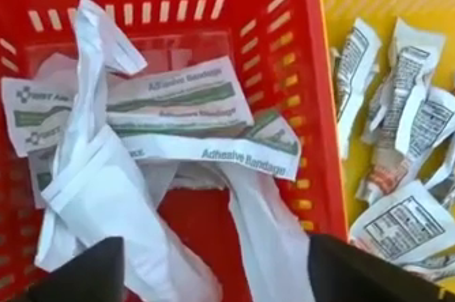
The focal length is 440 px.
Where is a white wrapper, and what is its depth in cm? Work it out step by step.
Position in the image: (405, 229)
Endpoints: (387, 196), (420, 259)
Span in pixels = √((420 − 387)² + (259 − 196)²) = 71 px
Actual span ≈ 2.9 cm
Depth = focal length × actual span ÷ span in pixels = 440 × 2.9 ÷ 71 = 18.0 cm
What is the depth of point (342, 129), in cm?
17.7
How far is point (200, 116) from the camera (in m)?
0.16
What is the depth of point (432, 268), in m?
0.18
